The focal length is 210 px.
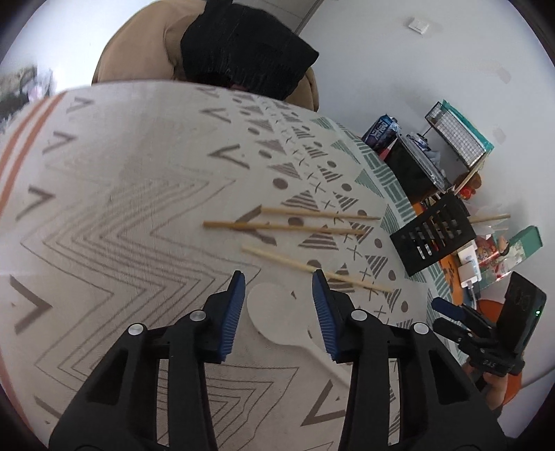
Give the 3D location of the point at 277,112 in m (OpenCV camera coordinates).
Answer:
(0.000, -0.197, 0.347)

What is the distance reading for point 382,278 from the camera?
0.231m

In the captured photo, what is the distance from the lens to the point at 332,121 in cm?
46.2

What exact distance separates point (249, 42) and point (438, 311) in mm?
558

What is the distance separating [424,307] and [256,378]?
0.274 meters

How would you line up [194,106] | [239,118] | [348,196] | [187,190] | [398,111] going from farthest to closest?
[398,111] → [348,196] → [239,118] → [194,106] → [187,190]

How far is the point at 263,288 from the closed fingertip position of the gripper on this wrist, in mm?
31

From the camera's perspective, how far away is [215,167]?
19.6cm

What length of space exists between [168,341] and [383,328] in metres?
0.081

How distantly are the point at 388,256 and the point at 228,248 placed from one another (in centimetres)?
21.6

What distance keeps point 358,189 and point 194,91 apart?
11.79 inches

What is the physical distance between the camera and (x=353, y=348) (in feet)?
0.202

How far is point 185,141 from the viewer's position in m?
0.196

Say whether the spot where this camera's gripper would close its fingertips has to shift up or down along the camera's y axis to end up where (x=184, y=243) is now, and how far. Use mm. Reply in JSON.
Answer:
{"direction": "up", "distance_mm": 20}

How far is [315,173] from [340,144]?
0.513ft

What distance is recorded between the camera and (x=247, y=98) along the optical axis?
12.84 inches

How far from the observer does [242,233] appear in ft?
0.564

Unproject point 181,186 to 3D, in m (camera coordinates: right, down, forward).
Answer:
(-0.081, -0.030, 0.165)

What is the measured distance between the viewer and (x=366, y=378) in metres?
0.045

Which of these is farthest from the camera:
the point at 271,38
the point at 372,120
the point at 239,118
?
the point at 372,120

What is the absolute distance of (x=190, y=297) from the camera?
12.5 centimetres

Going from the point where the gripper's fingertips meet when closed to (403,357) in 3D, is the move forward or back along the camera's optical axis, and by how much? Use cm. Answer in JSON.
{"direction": "back", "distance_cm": 7.1}

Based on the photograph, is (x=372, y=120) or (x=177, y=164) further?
(x=372, y=120)

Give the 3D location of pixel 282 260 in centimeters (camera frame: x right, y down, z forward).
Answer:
(0.4, 3.2, 17.7)

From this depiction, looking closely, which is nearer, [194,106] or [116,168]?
[116,168]

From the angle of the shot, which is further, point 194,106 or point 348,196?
point 348,196

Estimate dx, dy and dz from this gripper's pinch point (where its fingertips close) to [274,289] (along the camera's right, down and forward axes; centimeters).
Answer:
(-0.2, 1.8, 3.0)
